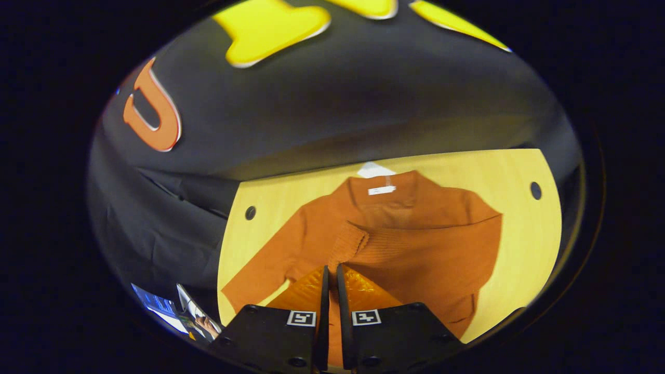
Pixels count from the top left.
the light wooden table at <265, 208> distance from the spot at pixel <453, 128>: 0.549 m
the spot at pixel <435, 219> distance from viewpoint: 0.278 m
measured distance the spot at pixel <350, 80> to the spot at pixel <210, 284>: 1.367 m
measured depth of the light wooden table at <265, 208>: 0.496 m
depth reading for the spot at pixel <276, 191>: 0.509 m
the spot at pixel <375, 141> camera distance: 0.299 m
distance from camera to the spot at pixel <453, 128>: 0.229 m
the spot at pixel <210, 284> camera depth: 0.735 m
